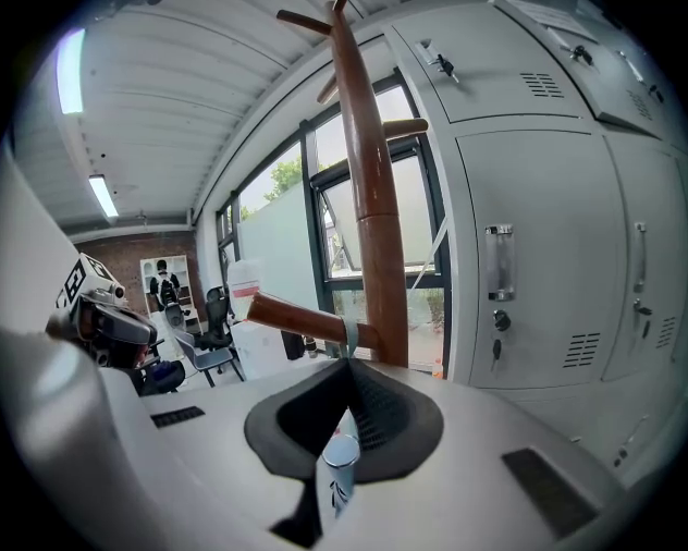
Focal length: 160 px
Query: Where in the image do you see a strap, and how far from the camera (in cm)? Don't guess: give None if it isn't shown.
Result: x=348, y=331, 11 cm
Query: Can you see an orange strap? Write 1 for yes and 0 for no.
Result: 0
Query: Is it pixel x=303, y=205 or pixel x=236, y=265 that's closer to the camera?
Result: pixel x=236, y=265
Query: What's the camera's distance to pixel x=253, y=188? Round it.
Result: 201 cm
